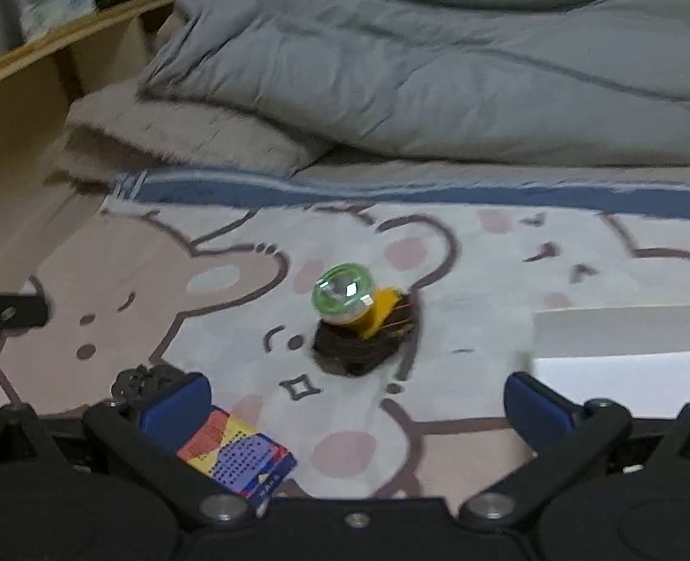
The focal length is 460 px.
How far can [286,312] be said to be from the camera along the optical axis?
0.451 m

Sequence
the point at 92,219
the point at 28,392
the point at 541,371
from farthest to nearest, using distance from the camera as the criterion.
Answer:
the point at 92,219 → the point at 28,392 → the point at 541,371

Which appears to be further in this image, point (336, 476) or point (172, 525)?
point (336, 476)

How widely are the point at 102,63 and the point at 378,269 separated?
93.6cm

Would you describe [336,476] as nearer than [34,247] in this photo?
Yes

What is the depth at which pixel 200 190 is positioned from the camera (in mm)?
617

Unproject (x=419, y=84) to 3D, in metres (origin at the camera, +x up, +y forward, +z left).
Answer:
(0.293, 0.631, -0.110)

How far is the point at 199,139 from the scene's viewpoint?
0.630 meters

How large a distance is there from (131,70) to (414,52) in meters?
0.683

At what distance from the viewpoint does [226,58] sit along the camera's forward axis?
0.605m

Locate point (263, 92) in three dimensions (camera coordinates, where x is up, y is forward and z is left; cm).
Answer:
(27.5, 62.3, 12.1)

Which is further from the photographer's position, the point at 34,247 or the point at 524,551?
the point at 34,247

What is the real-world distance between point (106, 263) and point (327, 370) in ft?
1.144

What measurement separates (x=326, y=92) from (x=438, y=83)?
168mm

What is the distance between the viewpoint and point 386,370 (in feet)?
1.241

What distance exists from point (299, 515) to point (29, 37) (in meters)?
1.102

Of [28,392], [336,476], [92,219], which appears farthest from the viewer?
[92,219]

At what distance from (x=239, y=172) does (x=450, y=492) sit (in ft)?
1.668

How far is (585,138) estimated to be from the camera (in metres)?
0.559

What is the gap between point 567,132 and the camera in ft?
1.854

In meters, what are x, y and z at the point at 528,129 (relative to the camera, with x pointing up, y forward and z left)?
(0.212, 0.581, -0.258)

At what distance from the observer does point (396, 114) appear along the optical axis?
0.632 metres

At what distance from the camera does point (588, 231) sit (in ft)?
1.422
